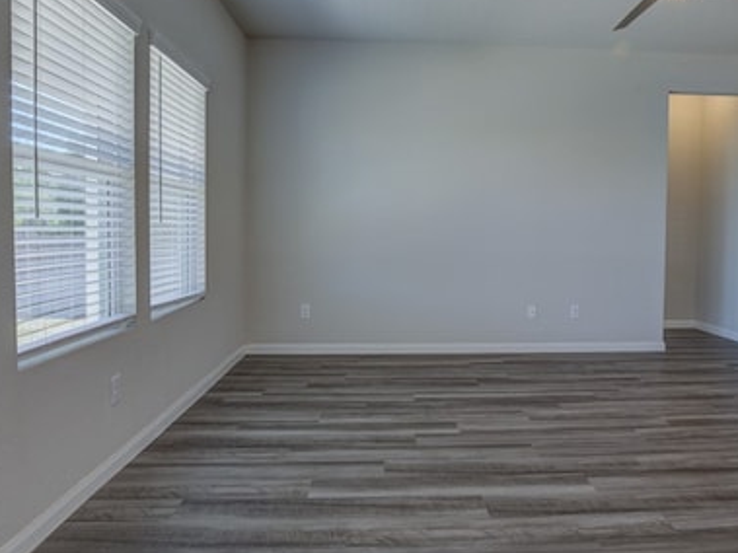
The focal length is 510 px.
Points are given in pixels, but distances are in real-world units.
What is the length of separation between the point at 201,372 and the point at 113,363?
1.23m

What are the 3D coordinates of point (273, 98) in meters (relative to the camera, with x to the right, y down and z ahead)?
(-0.83, -1.61, 4.70)

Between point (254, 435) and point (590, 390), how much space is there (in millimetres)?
2336

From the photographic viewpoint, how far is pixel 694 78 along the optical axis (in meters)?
4.57

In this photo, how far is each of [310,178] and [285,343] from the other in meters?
1.53

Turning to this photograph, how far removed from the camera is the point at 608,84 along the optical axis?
4.59 metres

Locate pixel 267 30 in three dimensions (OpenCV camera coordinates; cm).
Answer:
(-84, -212, 445)

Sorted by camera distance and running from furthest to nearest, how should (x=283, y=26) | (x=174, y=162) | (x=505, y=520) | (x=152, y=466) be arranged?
(x=283, y=26) → (x=174, y=162) → (x=152, y=466) → (x=505, y=520)

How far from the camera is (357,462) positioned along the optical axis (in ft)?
8.47

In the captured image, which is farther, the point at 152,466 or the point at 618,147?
the point at 618,147

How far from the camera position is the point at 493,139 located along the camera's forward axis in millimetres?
4638

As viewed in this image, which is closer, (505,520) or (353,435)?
(505,520)

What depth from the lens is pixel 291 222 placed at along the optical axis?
4777mm

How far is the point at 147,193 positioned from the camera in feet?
9.29

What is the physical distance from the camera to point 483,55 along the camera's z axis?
4586mm

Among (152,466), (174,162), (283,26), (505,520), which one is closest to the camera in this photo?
(505,520)

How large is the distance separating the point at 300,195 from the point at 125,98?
2.23 m

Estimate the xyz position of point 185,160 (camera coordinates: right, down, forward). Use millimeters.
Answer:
(-1153, -753, 3431)

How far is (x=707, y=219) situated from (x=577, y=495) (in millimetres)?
4817

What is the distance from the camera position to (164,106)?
3.08 meters

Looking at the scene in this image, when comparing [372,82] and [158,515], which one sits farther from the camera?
[372,82]

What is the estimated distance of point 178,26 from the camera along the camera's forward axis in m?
3.16

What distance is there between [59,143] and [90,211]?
33 centimetres
